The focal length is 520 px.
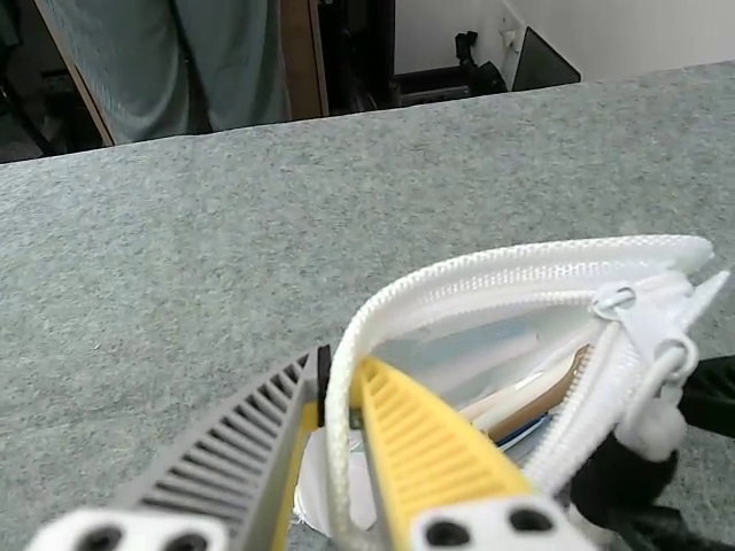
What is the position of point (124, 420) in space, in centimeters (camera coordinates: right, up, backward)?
(-14.2, -9.3, -32.2)

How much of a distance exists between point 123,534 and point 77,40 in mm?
878

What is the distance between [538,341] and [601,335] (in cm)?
1.9

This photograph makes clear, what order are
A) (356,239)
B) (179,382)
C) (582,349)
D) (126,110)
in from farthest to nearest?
1. (126,110)
2. (356,239)
3. (179,382)
4. (582,349)

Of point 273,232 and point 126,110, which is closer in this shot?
point 273,232

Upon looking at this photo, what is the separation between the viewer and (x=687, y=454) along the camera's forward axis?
0.974 ft

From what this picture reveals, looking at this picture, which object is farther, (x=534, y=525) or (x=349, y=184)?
(x=349, y=184)

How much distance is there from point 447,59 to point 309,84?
2.426 ft

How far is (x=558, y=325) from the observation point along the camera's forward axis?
16.6 centimetres

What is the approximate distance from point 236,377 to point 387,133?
285 millimetres

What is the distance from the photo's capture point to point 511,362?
17.2 cm

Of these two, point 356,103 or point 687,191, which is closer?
point 687,191

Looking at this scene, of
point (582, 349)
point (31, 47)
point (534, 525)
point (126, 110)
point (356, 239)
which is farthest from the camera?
point (31, 47)

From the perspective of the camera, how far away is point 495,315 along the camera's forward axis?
0.526 feet

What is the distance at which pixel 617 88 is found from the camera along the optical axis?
1.782ft

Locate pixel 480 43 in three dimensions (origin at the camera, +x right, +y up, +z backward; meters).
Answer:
(0.406, 0.733, -1.689)

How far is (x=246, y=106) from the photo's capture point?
0.915 metres

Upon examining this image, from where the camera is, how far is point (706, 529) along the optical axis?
27.1cm

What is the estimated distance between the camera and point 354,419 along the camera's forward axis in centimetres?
12.5

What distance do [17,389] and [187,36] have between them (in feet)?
2.165

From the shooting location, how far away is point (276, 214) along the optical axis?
1.443 ft

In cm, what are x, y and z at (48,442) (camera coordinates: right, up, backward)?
(-18.5, -10.4, -31.5)

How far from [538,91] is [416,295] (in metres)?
0.473
